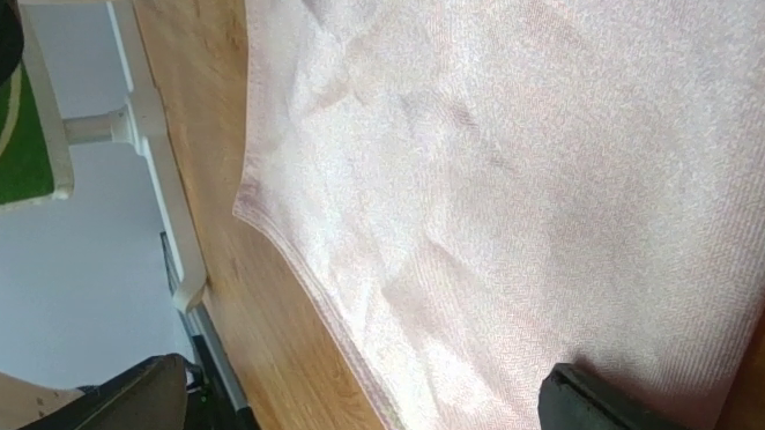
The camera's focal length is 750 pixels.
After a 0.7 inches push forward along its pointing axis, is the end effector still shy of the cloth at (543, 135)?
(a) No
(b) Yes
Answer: b
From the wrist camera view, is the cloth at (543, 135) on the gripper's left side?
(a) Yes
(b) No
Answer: b
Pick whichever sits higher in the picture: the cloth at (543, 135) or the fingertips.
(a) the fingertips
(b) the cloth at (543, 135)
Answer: b
